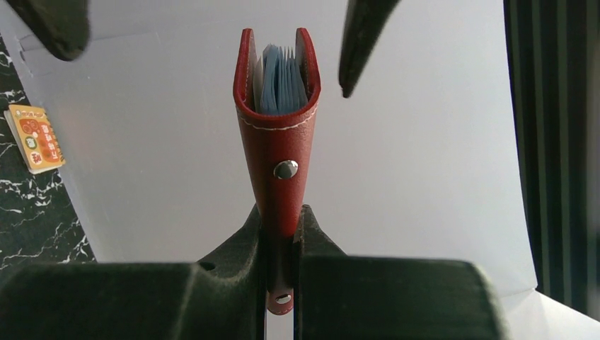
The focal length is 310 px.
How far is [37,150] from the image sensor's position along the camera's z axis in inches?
19.86

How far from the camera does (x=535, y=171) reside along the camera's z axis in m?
1.78

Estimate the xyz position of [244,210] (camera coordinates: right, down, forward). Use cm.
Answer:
(-12.0, 7.9, 65.9)

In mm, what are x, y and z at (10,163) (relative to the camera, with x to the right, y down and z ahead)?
(-438, -15, 458)

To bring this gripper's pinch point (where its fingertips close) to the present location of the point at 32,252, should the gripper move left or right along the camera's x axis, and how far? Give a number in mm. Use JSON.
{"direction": "left", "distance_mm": 395}

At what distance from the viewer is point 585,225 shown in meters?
1.58

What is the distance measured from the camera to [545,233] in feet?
5.81

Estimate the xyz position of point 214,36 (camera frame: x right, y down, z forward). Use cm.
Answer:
(-16.6, -26.4, 58.9)

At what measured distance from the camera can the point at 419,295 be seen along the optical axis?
31 millimetres

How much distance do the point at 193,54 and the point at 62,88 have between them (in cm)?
24.4

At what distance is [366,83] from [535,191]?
173.1 cm

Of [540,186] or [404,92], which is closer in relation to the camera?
[404,92]

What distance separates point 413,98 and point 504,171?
306 millimetres

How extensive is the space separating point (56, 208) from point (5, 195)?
0.323 ft

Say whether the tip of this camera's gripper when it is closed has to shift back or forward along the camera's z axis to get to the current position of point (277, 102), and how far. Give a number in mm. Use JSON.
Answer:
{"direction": "back", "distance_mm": 64}

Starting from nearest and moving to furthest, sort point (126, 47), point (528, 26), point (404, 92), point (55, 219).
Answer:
point (55, 219) < point (126, 47) < point (404, 92) < point (528, 26)

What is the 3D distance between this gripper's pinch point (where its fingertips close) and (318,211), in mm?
534

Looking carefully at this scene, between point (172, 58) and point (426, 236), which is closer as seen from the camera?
point (172, 58)

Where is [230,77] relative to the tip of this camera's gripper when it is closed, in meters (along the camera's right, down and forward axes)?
(-0.132, -0.207, 0.458)

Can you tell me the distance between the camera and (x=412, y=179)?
70.0 cm

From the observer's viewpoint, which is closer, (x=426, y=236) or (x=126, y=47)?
(x=126, y=47)

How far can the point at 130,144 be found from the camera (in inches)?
23.45

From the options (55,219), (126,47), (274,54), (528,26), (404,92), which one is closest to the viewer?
(274,54)

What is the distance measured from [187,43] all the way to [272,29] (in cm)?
16.7

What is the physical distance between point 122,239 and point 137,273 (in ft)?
2.29

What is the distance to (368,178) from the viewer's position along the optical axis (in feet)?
2.24

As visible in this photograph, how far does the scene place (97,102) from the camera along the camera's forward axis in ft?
1.88
